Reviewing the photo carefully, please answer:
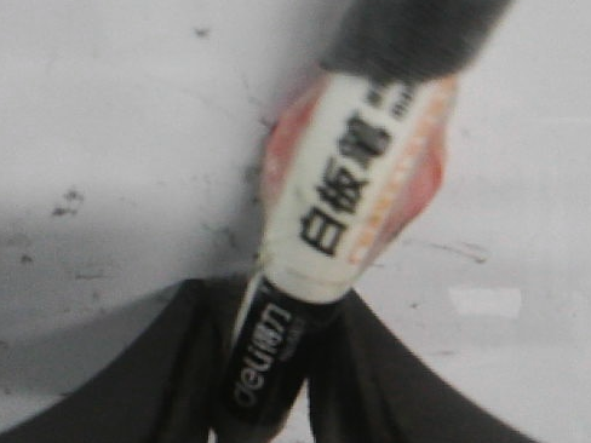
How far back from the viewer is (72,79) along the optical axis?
0.10m

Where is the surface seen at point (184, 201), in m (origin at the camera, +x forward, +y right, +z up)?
(0.110, -0.021, 0.004)

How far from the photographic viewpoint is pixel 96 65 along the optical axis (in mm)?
95

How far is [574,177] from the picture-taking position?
11.2 centimetres

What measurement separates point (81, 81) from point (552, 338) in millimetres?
109

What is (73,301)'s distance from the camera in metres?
0.12

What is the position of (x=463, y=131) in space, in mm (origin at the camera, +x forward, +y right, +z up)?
(106, 30, 16)

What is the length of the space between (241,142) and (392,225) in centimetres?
3.0

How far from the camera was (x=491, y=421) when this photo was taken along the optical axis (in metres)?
0.07

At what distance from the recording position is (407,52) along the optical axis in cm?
7.5

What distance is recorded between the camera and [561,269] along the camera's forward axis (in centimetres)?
12.3

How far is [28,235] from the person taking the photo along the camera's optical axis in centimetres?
11.2

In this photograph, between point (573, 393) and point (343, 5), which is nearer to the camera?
point (343, 5)

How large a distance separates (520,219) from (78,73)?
0.09 metres

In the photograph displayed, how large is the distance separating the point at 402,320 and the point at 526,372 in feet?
0.11

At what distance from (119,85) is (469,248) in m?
0.07

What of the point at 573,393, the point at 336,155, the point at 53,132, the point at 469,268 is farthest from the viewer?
the point at 573,393

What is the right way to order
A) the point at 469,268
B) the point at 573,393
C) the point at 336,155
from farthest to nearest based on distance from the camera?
1. the point at 573,393
2. the point at 469,268
3. the point at 336,155

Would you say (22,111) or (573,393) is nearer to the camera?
(22,111)

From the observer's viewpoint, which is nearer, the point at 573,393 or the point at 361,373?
the point at 361,373

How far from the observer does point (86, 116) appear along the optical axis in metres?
0.10

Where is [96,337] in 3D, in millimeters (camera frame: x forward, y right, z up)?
(126, -42, -24)

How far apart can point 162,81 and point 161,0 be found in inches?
0.52
